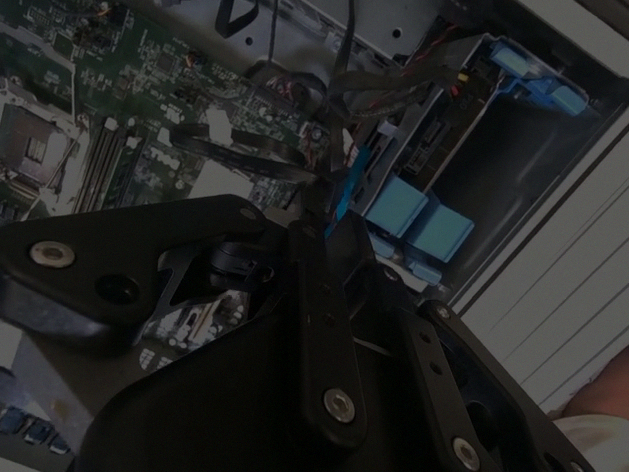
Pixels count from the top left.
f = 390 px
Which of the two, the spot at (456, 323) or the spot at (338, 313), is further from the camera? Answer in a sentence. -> My answer is the spot at (456, 323).
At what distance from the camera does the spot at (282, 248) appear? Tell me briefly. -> About 11.1cm.
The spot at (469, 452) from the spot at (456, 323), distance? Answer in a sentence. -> They're about 5.0cm apart.
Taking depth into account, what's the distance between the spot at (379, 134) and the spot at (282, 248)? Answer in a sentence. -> They're about 16.5cm apart.
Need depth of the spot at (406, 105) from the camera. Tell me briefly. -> 19.9cm from the camera.
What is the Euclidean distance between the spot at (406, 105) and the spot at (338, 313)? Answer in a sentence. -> The distance is about 14.7cm.
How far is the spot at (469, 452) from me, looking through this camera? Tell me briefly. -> Looks like 6.5cm.
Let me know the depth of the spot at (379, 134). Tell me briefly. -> Close to 25.1cm.
